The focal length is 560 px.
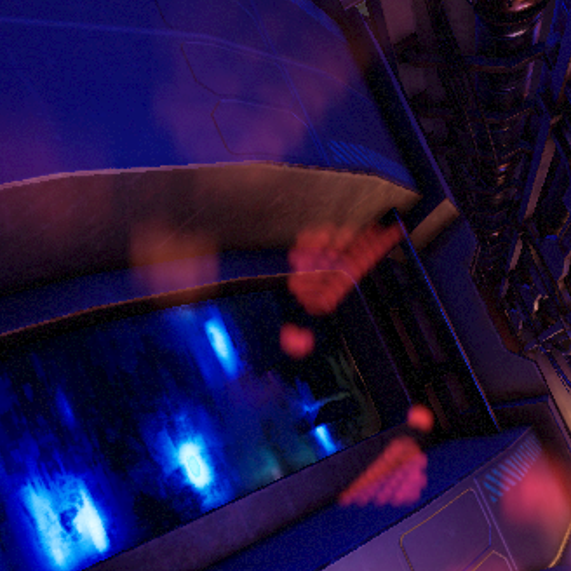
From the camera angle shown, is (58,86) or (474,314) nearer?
(58,86)

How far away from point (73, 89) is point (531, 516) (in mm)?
2817

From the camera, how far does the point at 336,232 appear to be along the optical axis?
11.5 feet

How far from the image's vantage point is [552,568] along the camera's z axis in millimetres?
2269

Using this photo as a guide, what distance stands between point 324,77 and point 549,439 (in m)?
2.58

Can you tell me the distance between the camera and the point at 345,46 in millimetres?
4045

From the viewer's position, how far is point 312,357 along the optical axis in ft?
10.8

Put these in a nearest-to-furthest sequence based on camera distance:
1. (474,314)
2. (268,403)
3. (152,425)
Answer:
(152,425), (268,403), (474,314)

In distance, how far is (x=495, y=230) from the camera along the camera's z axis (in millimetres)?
15242

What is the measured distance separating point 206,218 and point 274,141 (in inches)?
18.9

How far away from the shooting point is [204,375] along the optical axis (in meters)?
2.87

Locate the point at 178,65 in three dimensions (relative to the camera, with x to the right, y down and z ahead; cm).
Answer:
(-43, -92, 274)

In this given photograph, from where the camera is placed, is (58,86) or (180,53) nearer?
(58,86)

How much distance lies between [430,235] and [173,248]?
2.12 m

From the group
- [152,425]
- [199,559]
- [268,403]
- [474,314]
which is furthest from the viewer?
[474,314]

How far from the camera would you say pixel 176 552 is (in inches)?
89.0

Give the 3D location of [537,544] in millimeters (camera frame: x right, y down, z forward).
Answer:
(1283, 1315, 2514)

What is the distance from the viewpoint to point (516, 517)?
252 cm

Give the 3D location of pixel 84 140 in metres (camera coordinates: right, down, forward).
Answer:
(-0.73, -0.51, 2.36)

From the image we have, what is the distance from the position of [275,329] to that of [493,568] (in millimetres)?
1715

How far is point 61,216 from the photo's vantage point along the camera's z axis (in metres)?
2.39

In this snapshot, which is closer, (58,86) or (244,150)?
(58,86)

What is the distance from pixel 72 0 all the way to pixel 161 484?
2.05m
